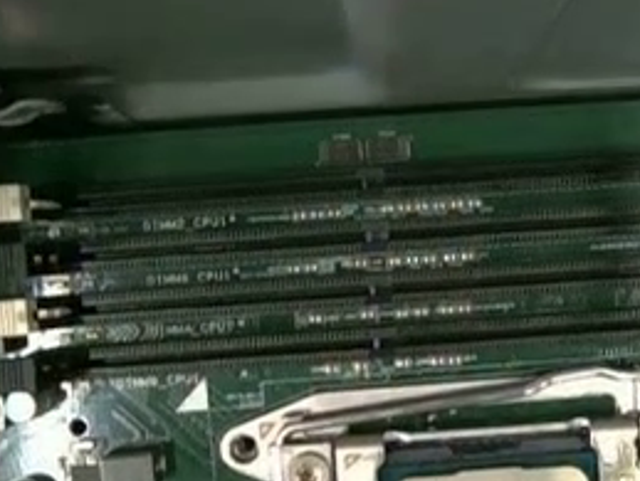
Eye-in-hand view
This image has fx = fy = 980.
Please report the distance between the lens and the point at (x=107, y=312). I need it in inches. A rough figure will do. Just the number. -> 8
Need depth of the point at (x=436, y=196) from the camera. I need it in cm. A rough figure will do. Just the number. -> 19
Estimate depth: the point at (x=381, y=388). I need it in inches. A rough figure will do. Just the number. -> 8
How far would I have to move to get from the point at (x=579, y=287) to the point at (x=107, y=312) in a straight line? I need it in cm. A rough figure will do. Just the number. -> 9
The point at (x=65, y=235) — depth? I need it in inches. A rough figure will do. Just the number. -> 8
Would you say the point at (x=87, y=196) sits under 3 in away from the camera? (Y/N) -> N
